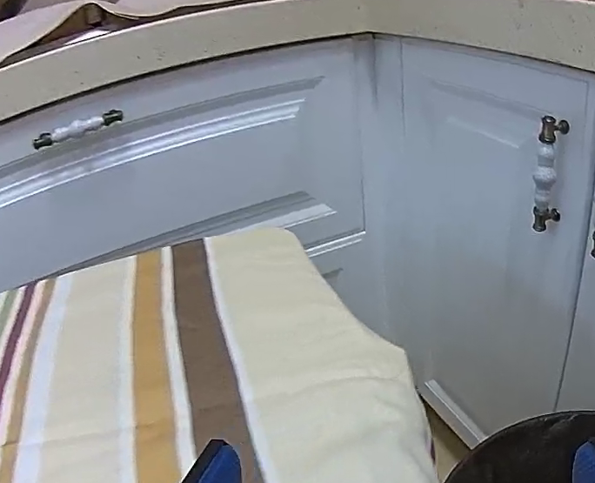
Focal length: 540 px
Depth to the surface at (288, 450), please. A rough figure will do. 236 mm
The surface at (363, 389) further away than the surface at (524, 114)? no
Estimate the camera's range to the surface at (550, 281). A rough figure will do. 532 mm
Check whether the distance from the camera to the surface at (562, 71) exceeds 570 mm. no
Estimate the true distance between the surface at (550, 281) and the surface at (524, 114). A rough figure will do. 183 mm
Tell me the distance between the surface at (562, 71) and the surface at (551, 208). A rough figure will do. 142 mm
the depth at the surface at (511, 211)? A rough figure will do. 563 mm
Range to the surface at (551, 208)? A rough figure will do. 497 mm
